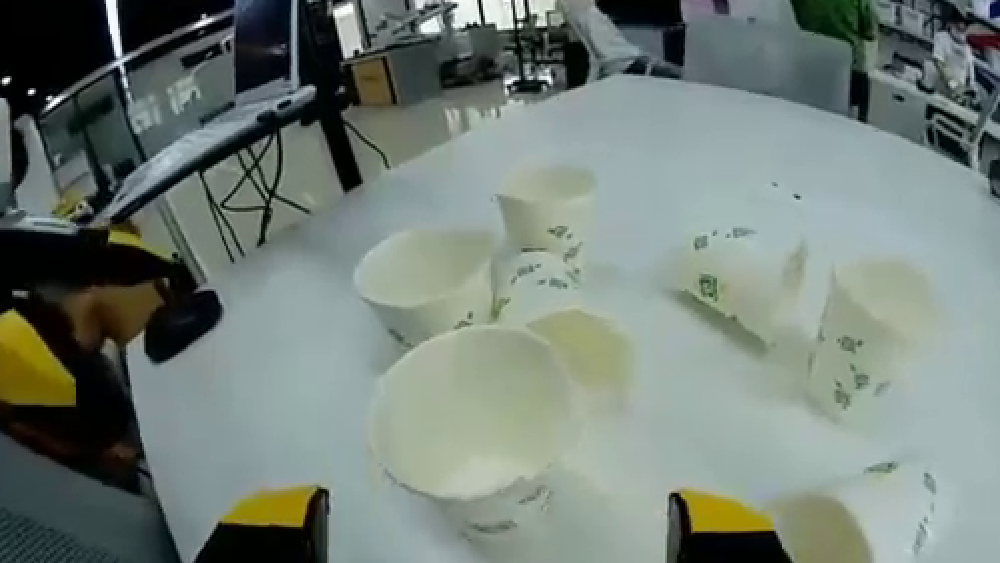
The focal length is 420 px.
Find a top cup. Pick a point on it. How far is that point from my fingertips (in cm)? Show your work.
Where the fingertips would meet: at (531, 460), depth ≈ 12.8 cm
Top cup: at (548, 203), depth ≈ 25.1 cm
Ahead = object depth − fingertip depth = 25.1 − 12.8 = 12.3 cm
Right of the fingertips ≈ 2.0 cm
Down from the fingertips ≈ -10.8 cm
Total distance = √(ahead² + right² + down²) = √(12.3² + 2.0² + (-10.8)²) = 16.5 cm
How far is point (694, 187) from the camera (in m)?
0.416
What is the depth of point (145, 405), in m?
0.261
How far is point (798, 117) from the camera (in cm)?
62.7
